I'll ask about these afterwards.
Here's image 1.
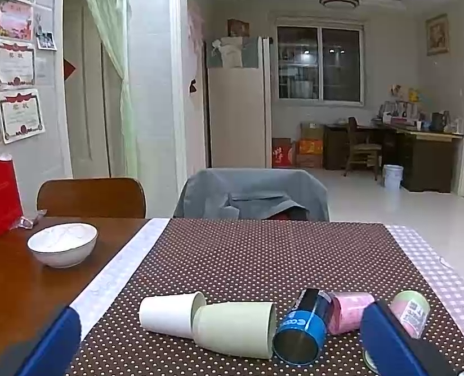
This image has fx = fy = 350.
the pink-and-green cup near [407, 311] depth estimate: 41.0 cm
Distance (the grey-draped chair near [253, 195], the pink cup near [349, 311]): 73.4 cm
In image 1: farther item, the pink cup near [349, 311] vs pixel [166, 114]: pixel [166, 114]
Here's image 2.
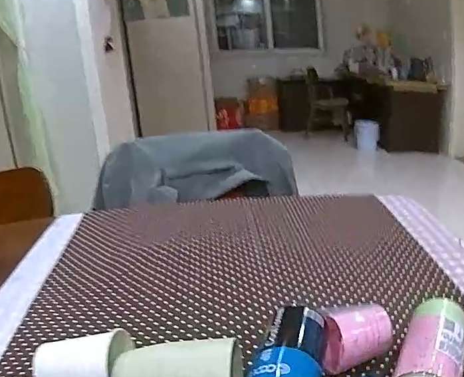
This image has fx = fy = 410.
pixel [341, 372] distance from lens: 35.0 cm
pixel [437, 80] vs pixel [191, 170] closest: pixel [191, 170]
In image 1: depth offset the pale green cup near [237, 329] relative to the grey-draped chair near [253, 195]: -75.0 cm
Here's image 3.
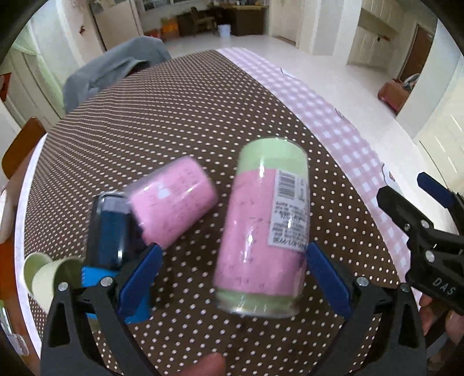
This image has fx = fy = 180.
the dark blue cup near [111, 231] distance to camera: 10.7 cm
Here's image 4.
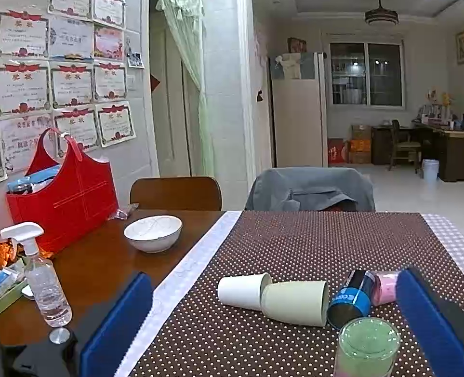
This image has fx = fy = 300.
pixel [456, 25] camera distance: 319.7 cm
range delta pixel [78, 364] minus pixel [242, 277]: -44.7 cm
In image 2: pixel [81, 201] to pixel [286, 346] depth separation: 209.7 cm
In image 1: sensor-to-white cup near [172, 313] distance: 45.6 cm
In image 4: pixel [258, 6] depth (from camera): 308.2 cm
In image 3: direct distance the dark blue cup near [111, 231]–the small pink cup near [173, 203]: 5.3 cm
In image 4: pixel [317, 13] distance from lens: 413.8 cm
